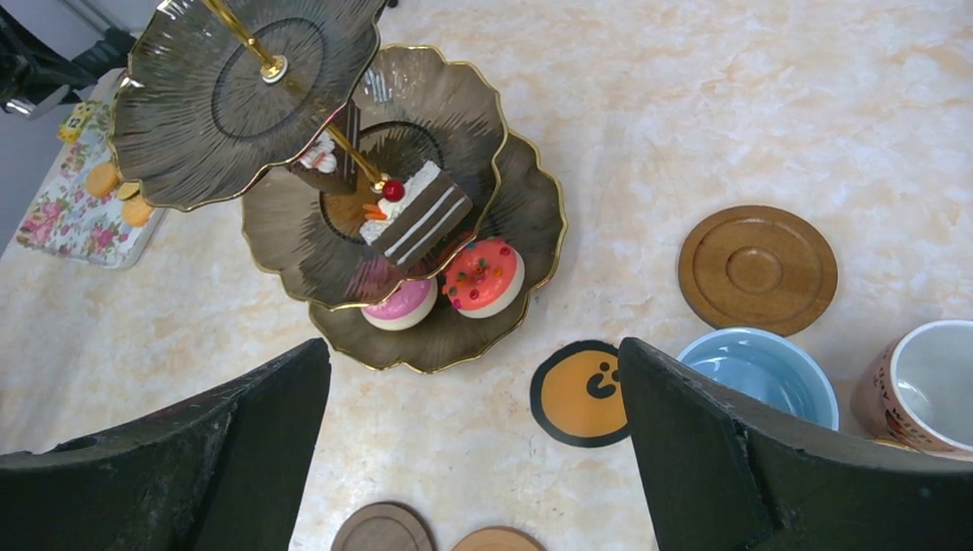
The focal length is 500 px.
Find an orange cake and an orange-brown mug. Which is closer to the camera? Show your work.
Orange cake: at (485, 276), depth ≈ 39.5 cm
Orange-brown mug: at (931, 383), depth ≈ 30.1 cm
Comparison: 30.1 < 39.5
Closer: orange-brown mug
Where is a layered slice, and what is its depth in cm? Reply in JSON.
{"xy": [417, 217], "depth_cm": 29.9}
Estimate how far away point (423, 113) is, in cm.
35.6
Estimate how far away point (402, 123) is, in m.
0.364
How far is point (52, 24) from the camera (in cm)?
74.2
